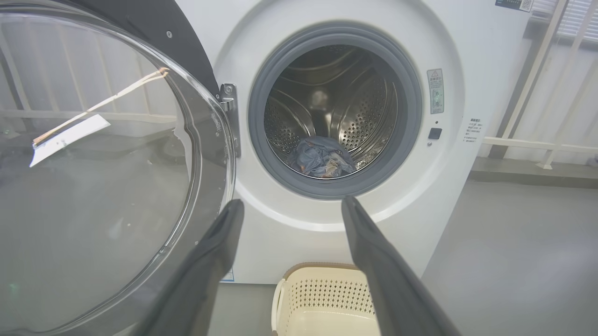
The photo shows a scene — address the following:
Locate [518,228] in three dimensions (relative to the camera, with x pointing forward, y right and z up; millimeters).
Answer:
(860, 868, -259)

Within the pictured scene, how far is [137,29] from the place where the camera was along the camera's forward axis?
20.5 centimetres

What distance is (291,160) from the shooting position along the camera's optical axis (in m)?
0.620

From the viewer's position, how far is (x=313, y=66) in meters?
0.630

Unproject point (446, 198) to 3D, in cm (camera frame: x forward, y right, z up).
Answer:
(46.7, 30.9, -7.3)

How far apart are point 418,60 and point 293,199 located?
0.345 m

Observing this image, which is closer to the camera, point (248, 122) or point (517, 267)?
point (248, 122)

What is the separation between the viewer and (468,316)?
53.9cm

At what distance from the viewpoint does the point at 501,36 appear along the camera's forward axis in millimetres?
341

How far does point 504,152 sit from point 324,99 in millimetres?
1232

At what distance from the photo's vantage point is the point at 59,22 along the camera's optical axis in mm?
149

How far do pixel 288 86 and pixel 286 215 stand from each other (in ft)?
1.229

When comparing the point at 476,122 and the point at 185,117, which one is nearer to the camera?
the point at 185,117

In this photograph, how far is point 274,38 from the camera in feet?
1.155

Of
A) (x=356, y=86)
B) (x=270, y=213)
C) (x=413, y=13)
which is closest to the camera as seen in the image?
(x=413, y=13)

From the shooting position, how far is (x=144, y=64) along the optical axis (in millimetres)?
210

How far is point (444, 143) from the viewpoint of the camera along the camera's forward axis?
43.1 centimetres

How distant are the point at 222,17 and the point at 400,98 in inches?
12.63

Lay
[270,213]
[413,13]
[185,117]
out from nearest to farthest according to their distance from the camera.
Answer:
[185,117]
[413,13]
[270,213]

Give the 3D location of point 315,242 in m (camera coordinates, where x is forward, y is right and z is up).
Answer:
(0.516, 0.039, -0.181)

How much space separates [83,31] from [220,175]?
18.1 cm

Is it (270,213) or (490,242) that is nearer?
(270,213)

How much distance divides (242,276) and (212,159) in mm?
406
